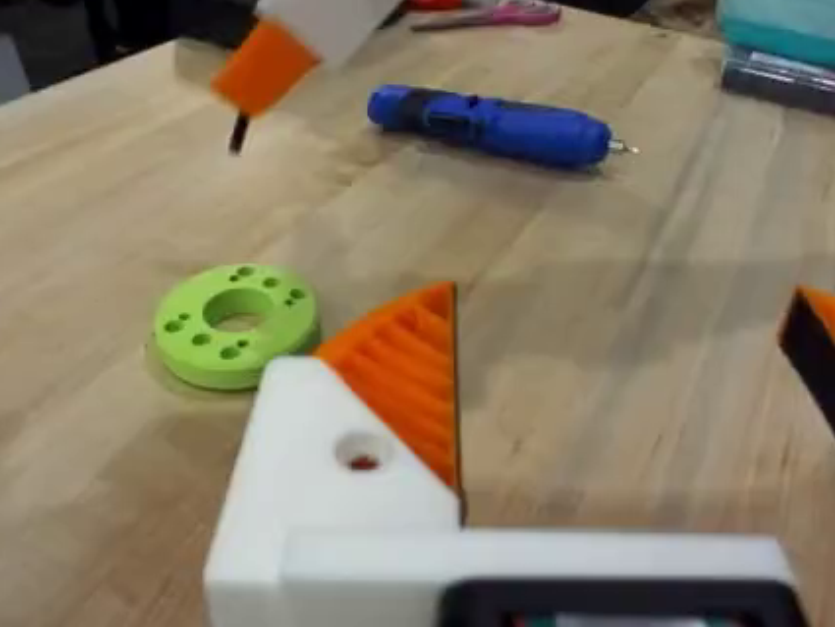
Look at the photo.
Q: how long the blue screwdriver @ 551,136 in real life
Reply in plain English.
A: I'd put the blue screwdriver @ 551,136 at 0.235 m.
Q: Estimate the blue screwdriver @ 551,136's real width, not how big it looks in the image. Reply in plain English.
A: I'd estimate 0.043 m.
Q: Depth estimate for the blue screwdriver @ 551,136, please. Reply in plain English.
A: That's 0.575 m.
